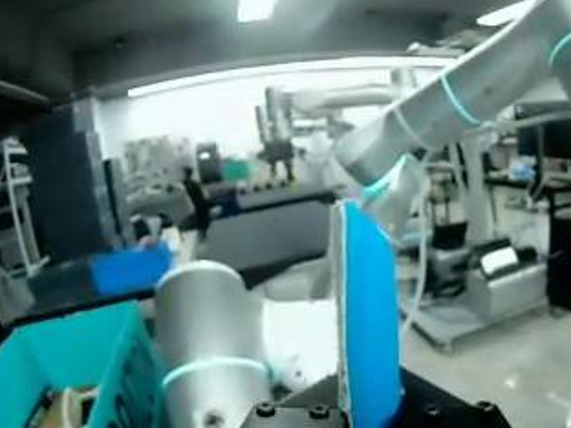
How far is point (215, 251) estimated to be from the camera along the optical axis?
1.599 m

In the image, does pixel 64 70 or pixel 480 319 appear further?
pixel 64 70

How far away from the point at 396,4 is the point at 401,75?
11.218ft

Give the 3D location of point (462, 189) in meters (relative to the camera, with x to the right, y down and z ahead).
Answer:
(0.974, -0.146, 1.994)

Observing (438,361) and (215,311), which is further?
(438,361)

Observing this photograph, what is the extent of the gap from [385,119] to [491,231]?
1.708 meters

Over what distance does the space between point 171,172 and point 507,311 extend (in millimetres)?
4111

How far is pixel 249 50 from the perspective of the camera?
4.463m

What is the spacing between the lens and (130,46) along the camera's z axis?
430.3 centimetres

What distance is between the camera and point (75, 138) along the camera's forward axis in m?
1.614

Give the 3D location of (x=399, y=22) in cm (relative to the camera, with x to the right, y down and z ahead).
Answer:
(136.3, -252.0, 445.5)

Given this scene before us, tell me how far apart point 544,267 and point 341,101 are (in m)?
1.433

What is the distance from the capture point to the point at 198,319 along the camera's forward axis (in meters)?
0.355

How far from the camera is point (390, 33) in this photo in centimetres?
448.5

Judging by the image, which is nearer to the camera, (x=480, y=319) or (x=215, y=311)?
(x=215, y=311)

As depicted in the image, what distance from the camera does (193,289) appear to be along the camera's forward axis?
37.3 centimetres

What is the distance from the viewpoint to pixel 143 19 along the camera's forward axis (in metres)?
3.800

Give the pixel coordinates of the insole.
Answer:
(366, 388)
